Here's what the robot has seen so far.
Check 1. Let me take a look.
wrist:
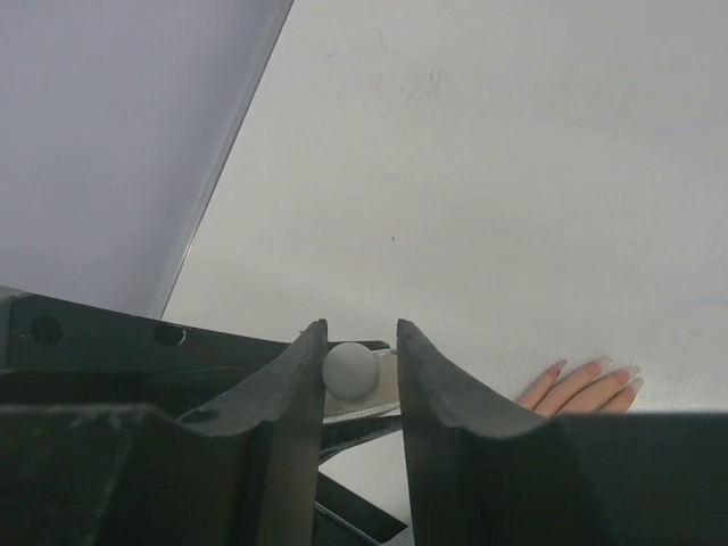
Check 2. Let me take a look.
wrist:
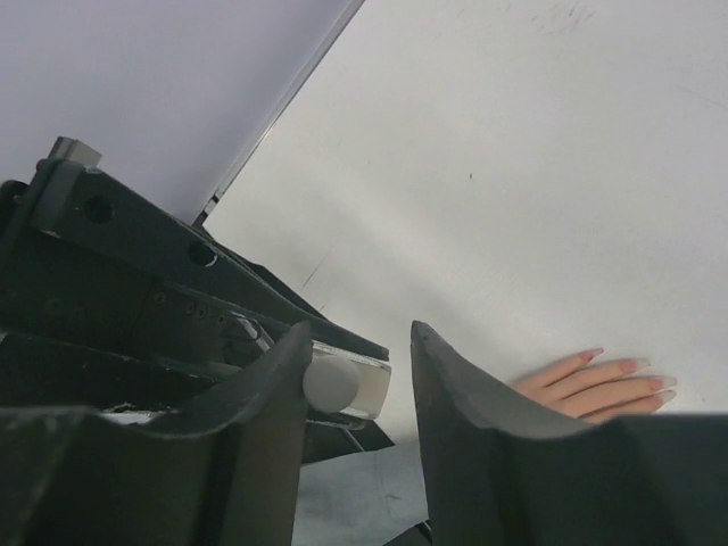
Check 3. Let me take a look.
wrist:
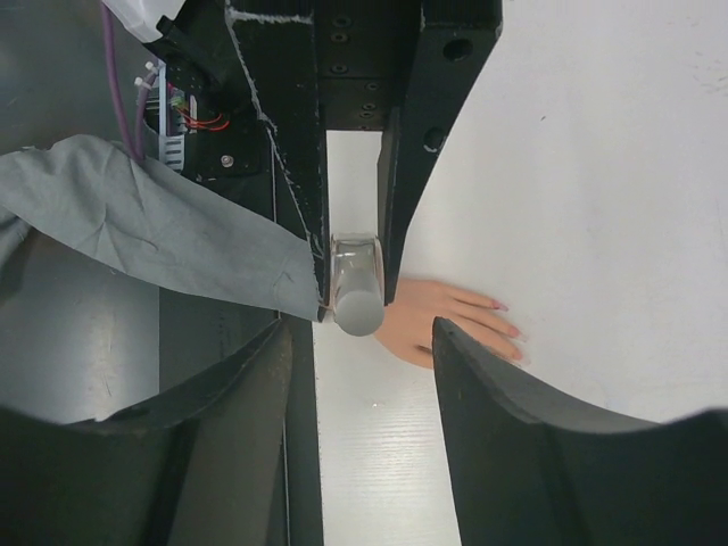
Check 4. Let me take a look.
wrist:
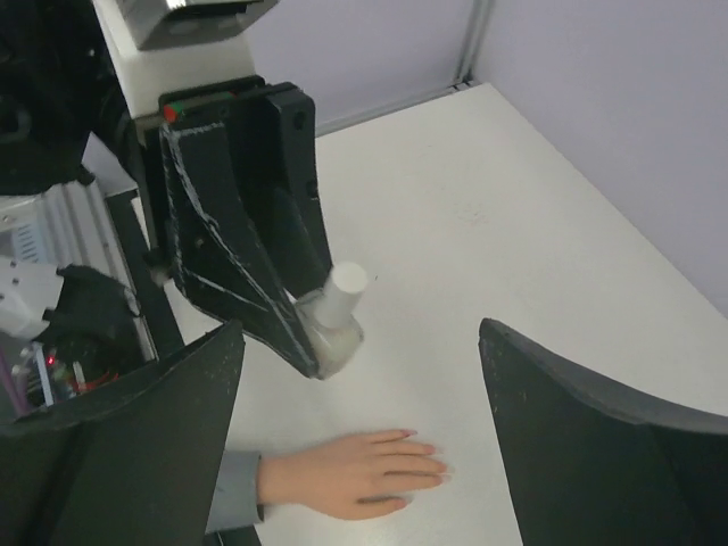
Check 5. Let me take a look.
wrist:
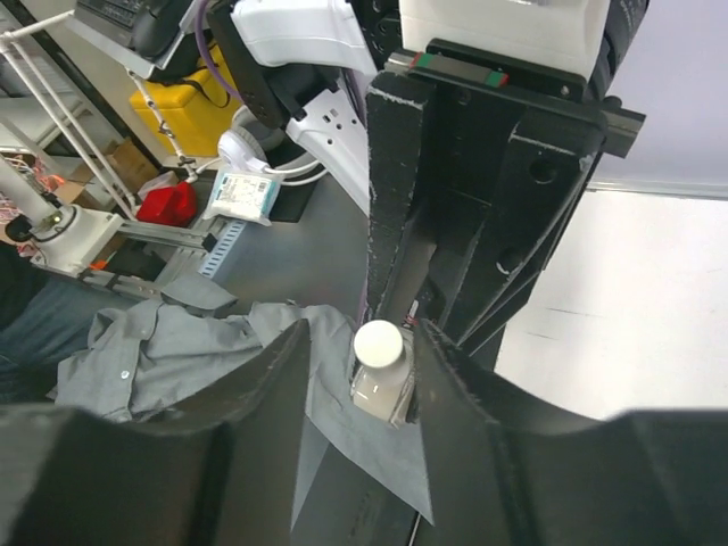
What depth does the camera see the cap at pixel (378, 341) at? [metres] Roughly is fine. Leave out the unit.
0.14
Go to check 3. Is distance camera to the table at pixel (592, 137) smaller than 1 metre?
yep
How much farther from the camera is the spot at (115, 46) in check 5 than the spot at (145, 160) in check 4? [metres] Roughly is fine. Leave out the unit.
0.39
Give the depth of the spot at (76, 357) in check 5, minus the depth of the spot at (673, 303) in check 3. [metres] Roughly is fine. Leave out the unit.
0.21
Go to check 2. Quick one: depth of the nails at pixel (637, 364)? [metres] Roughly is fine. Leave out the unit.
0.38
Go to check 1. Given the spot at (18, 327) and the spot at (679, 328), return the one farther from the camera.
spot at (679, 328)
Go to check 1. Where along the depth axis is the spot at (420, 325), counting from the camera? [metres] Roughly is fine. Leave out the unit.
0.48
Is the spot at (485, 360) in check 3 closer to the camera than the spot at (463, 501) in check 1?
nope
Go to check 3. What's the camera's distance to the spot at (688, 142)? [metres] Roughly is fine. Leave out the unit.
0.48
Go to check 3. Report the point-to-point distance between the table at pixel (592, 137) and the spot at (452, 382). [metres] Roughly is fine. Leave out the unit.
0.48
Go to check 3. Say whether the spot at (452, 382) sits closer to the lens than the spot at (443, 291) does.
yep
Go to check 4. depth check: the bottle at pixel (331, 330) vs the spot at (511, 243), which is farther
spot at (511, 243)
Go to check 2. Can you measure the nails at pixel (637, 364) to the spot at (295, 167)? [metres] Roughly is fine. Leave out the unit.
0.46
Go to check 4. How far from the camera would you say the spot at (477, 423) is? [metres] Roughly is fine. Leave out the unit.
0.55
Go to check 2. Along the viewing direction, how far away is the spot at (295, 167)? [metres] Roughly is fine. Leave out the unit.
0.60
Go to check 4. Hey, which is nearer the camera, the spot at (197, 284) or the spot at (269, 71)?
spot at (197, 284)
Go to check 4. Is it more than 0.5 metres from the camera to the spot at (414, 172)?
yep
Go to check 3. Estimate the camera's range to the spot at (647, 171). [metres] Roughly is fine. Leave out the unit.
0.48
